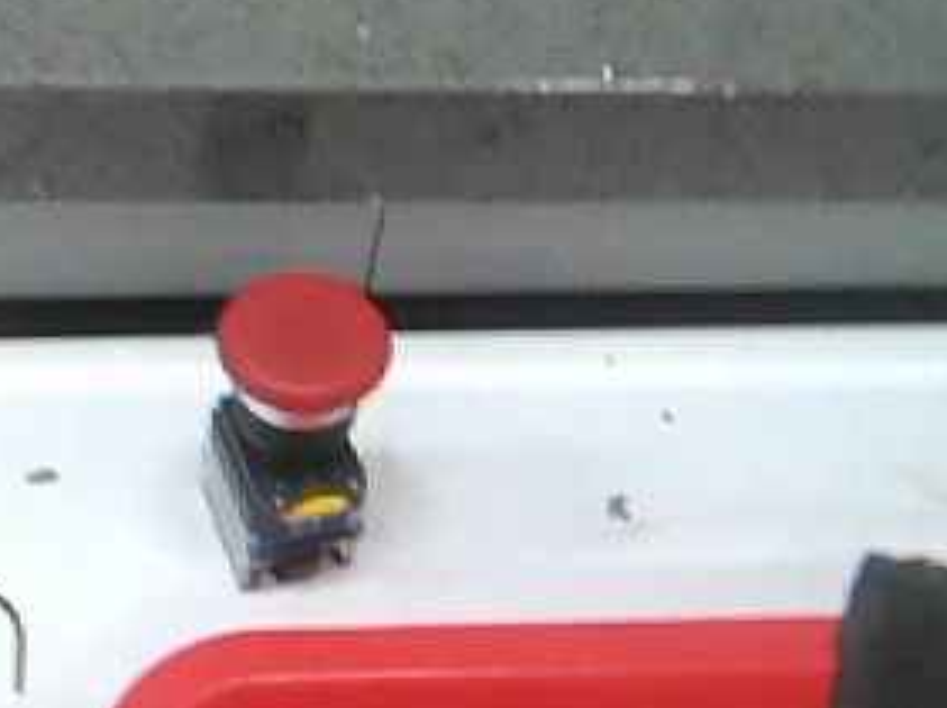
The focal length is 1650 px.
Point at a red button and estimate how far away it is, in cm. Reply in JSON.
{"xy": [304, 338], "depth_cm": 35.7}
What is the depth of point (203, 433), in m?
0.432
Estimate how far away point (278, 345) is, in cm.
35.5
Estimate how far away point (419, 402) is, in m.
0.443
